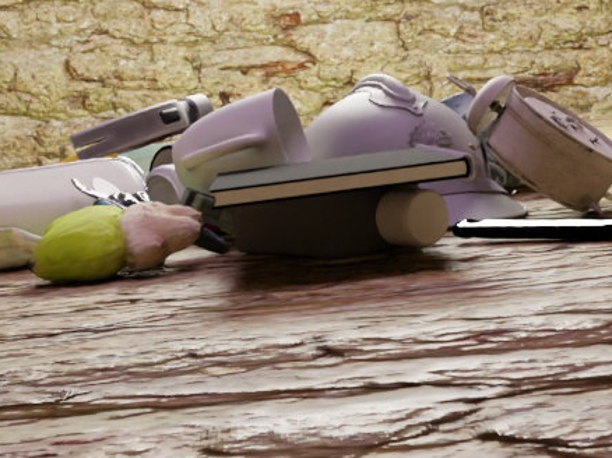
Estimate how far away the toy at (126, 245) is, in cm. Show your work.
Endpoints: (36, 247), (197, 237)
Physical size ~ 11.0 cm
Apparent size = sqrt((197 - 36)**2 + (247 - 237)**2) = 161 px
Focal length ~ 1280 px
Distance = focal length * physical size / apparent size = 1280 * 11.0 / 161 = 87.5 cm
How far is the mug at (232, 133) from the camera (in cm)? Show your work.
Endpoints: (173, 162), (300, 121)
Physical size ~ 9.9 cm
Apparent size = sqrt((300 - 173)**2 + (162 - 121)**2) = 133 px
Distance = focal length * physical size / apparent size = 1280 * 9.9 / 133 = 95.3 cm
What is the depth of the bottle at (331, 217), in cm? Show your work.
Endpoints: (230, 240), (448, 212)
Physical size ~ 14.8 cm
Apparent size = sqrt((448 - 230)**2 + (240 - 212)**2) = 220 px
Distance = focal length * physical size / apparent size = 1280 * 14.8 / 220 = 86.1 cm
